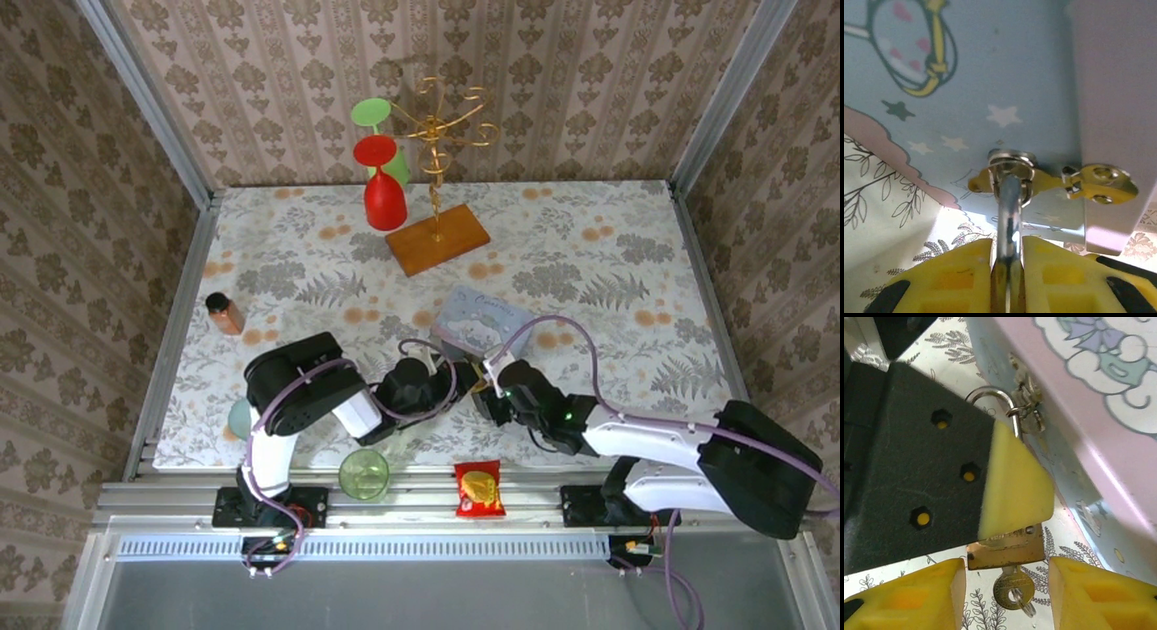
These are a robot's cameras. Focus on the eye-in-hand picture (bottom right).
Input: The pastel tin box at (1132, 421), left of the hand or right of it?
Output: right
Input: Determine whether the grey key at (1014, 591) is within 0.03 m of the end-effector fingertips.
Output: Yes.
